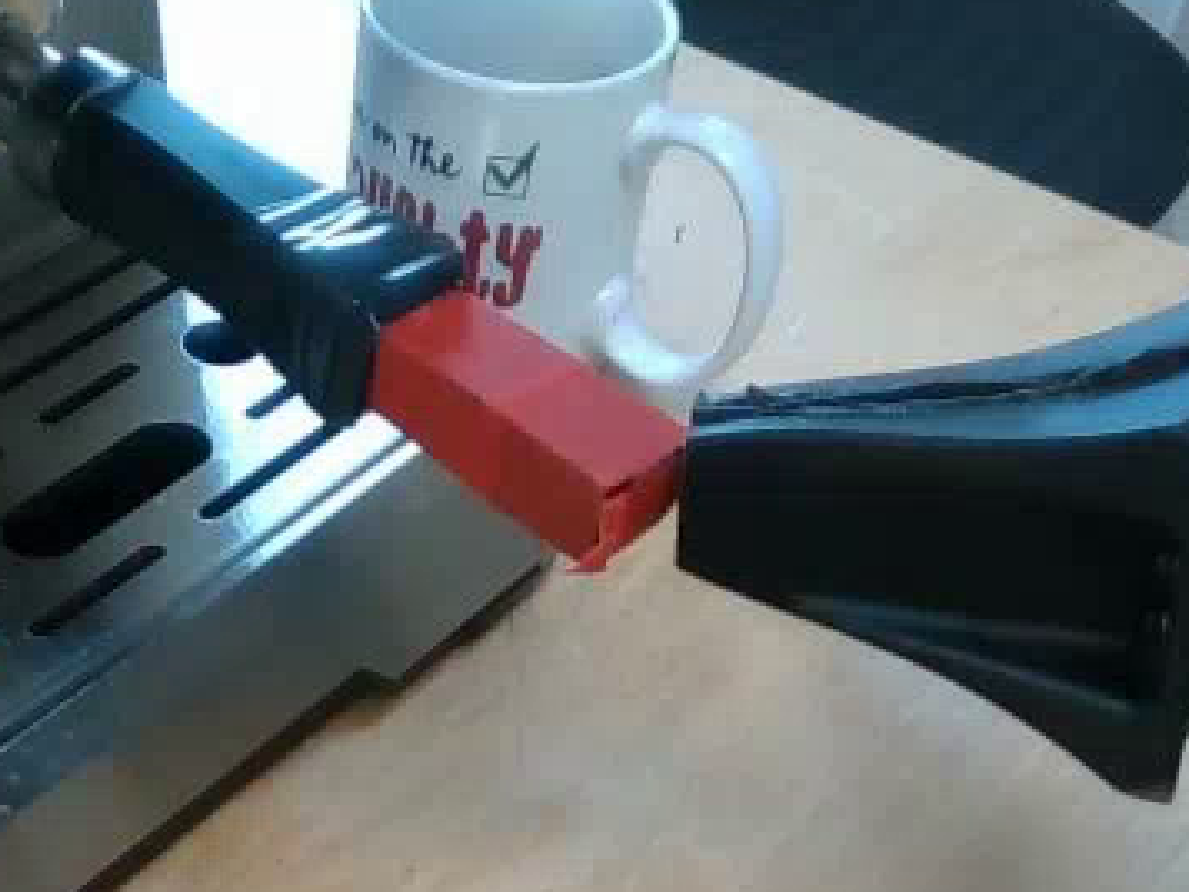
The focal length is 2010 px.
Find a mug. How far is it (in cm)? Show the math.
Position in the image: (454, 128)
Edges: (364, 9), (775, 275)
Size in the image = √((775 - 364)² + (275 - 9)²) = 490 px
Real size ≈ 12.4 cm
Distance = focal length · real size / size in the image = 2010 · 12.4 / 490 = 50.9 cm
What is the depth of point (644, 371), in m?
0.54
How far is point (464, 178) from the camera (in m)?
0.50
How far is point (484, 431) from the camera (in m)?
0.29
